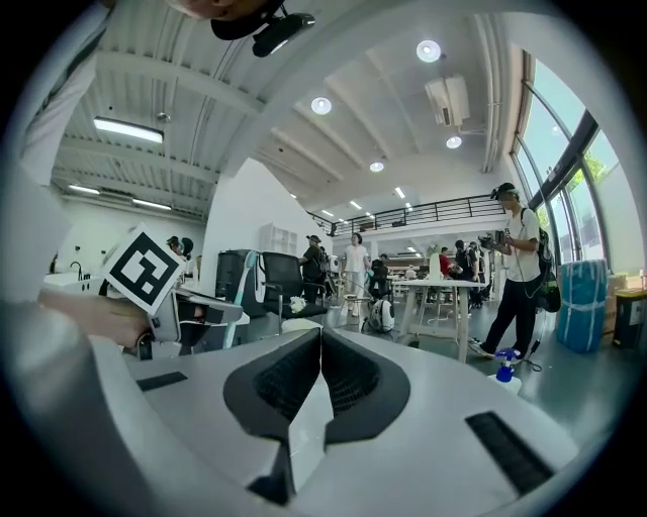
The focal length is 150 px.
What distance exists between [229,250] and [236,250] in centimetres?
14.3

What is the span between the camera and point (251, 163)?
310.8 centimetres

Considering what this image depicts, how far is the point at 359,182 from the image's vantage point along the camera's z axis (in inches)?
246.69

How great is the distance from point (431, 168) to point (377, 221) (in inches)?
118.78

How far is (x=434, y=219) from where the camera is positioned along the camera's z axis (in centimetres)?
474.8

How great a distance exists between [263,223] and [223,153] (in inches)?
62.42

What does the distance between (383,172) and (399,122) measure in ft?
6.882

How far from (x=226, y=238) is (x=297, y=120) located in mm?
4463

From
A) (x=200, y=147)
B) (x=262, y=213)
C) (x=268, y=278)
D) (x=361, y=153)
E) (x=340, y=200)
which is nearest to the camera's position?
(x=268, y=278)

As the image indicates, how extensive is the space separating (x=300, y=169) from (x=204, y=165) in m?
4.646

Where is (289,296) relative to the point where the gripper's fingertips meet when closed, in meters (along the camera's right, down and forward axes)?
(-0.344, 0.364, 1.398)

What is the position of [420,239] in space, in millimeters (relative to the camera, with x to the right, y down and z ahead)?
(3522, -574, 5088)

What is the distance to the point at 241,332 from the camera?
2.498 ft

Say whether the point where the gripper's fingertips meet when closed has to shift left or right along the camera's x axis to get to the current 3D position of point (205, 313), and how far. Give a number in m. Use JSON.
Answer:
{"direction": "left", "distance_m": 0.149}

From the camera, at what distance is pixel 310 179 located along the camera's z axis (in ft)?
22.476

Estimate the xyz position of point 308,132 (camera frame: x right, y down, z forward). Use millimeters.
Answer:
(-537, -4281, 4486)

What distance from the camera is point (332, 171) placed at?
620.8 cm

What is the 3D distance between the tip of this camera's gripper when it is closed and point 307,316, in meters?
1.232

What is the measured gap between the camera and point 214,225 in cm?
219.7

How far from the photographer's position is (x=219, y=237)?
7.452ft

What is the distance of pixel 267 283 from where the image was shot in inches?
52.36

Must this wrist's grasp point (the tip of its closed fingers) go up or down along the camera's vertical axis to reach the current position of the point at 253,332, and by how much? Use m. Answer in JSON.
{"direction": "down", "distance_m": 0.913}

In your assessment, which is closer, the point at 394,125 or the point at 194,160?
the point at 194,160

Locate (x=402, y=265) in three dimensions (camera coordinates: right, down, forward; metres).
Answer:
(3.445, 0.425, 6.276)

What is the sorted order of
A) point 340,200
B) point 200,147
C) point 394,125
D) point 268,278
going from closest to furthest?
point 268,278 → point 200,147 → point 394,125 → point 340,200

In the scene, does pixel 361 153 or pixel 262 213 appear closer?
pixel 262 213

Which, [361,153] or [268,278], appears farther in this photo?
[361,153]
